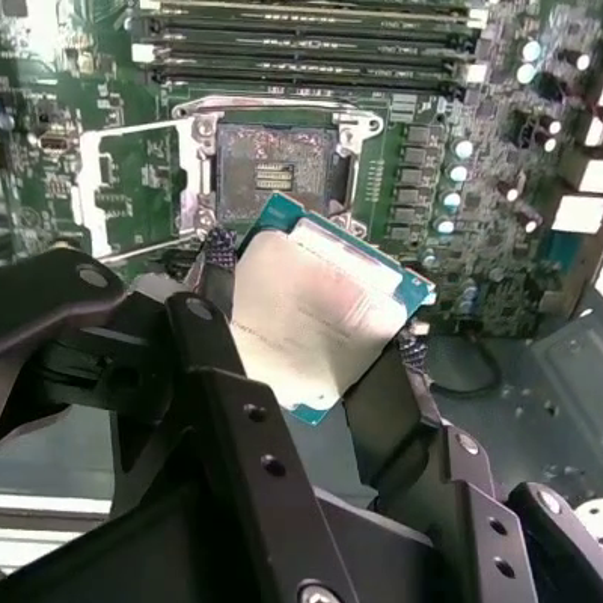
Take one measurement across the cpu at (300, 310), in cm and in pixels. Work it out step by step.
True span ≈ 4.3 cm
Opposite edges: (235, 270), (378, 358)
Span in the image = √((378 - 235)² + (358 - 270)²) = 168 px
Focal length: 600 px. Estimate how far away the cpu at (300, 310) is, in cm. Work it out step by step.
Distance from the camera = focal length × true span / span in the image = 600 × 4.3 / 168 = 15.4 cm
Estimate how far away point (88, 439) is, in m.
0.269
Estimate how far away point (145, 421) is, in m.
0.111
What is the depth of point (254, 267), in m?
0.140
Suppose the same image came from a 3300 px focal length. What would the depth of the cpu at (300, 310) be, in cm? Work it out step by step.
Distance from the camera = focal length × true span / span in the image = 3300 × 4.3 / 168 = 84.5 cm
